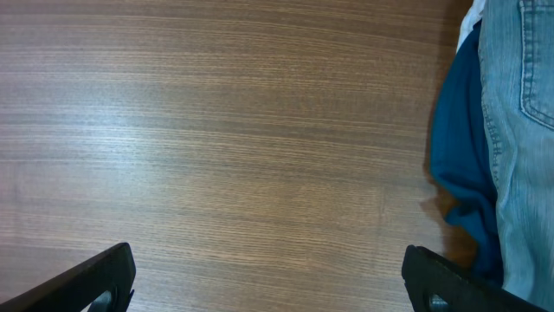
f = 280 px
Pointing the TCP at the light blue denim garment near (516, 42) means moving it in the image up.
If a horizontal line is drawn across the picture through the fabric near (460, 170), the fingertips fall below it.
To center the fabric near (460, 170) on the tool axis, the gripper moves 7.7 inches right and 2.6 inches down.
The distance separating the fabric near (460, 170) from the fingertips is 11.1 inches.
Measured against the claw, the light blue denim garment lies right.
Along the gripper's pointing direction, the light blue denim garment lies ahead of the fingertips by 8.5 inches.
